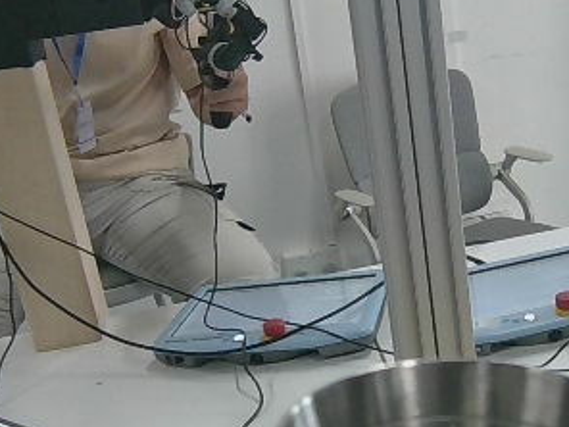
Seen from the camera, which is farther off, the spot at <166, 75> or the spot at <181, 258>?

The spot at <166, 75>

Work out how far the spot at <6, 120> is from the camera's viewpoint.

1.24 m

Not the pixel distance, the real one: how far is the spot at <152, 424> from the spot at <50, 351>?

0.32 m

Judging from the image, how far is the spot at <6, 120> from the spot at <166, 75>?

0.62 m

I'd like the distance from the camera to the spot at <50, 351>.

1.31 m

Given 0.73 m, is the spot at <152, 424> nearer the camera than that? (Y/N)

N

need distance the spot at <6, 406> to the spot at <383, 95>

0.75 m

